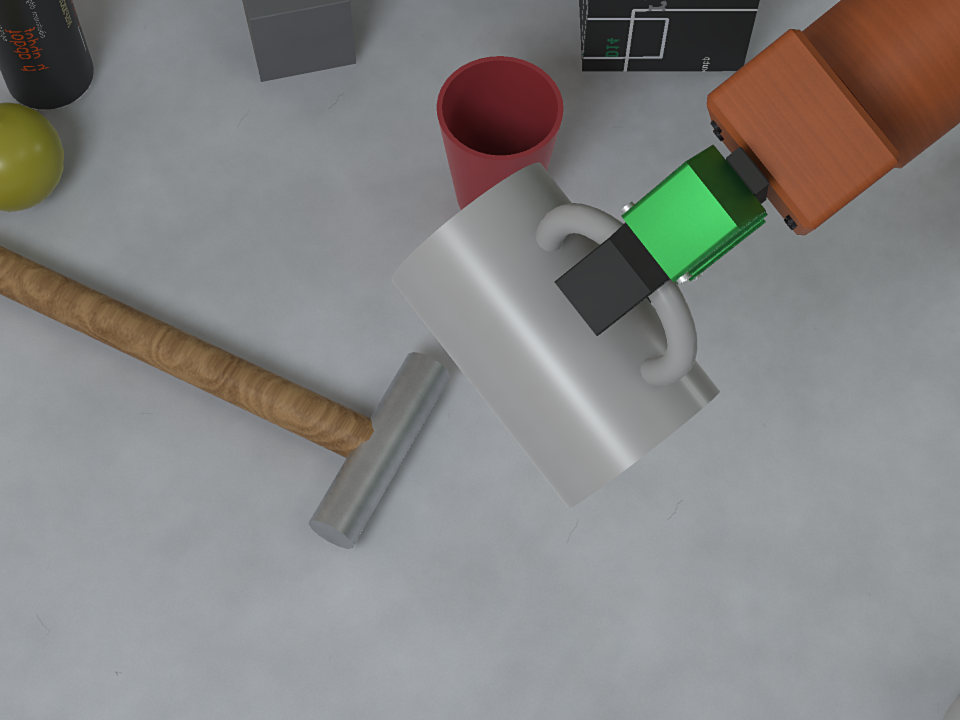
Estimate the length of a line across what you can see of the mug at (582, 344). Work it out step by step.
True span ≈ 10.3 cm
Edges: (471, 202), (659, 443)
Span in pixels = √((659 - 471)² + (443 - 202)²) = 306 px
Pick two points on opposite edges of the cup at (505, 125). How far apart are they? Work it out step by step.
True span ≈ 6.9 cm
Edges: (443, 140), (562, 112)
Span in pixels = √((562 - 443)² + (140 - 112)²) = 122 px
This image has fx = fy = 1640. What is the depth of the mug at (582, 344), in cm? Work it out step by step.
Depth = focal length · true span / span in pixels = 1640 · 10.3 / 306 = 55.2 cm
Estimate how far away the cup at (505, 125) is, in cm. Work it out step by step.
Depth = focal length · true span / span in pixels = 1640 · 6.9 / 122 = 92.8 cm
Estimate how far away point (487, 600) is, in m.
0.86
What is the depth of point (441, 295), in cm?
56.3
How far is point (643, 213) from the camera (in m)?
0.50
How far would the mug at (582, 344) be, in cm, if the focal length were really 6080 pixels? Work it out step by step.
Depth = focal length · true span / span in pixels = 6080 · 10.3 / 306 = 204.7 cm
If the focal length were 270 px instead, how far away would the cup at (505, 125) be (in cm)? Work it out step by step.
Depth = focal length · true span / span in pixels = 270 · 6.9 / 122 = 15.3 cm
